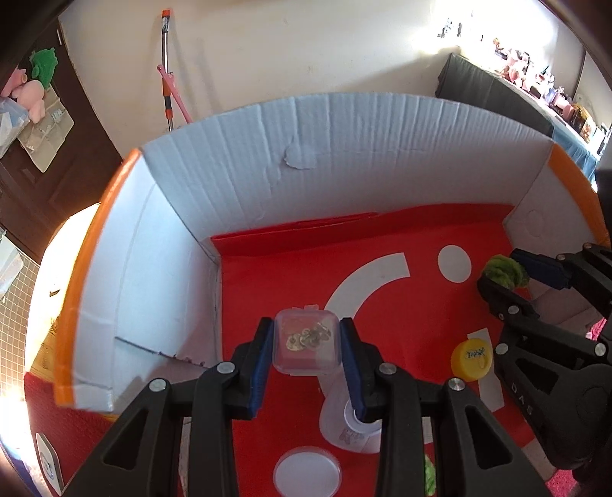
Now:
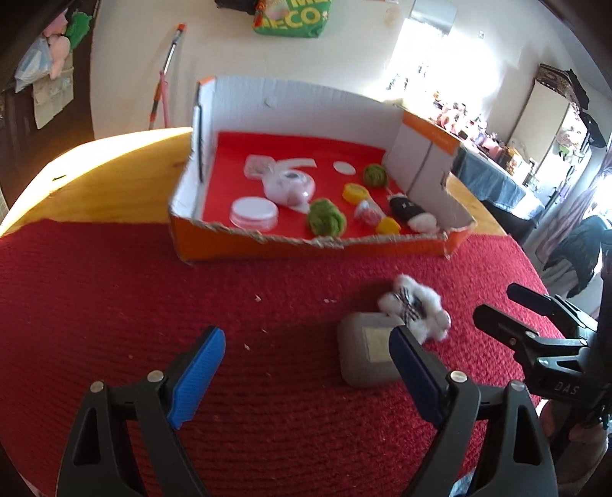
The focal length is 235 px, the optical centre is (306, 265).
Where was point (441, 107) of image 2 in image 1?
[505, 57]
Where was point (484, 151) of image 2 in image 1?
[557, 112]
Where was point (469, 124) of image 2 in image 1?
[539, 79]
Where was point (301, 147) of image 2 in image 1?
[378, 228]
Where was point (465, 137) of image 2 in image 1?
[537, 94]
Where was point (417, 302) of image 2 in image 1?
out of view
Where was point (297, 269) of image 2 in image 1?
out of view
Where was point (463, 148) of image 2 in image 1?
[548, 120]
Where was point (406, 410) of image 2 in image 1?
out of view
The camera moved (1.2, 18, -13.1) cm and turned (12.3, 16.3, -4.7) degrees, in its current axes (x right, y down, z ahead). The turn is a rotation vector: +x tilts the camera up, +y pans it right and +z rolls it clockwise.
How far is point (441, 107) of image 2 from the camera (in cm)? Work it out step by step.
In image 1: (505, 57)
Lens distortion: too large to triangulate
Depth ≈ 98.2 cm
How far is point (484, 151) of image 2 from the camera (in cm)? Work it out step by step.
In image 1: (557, 112)
Lens distortion: too large to triangulate
Depth ≈ 101.8 cm
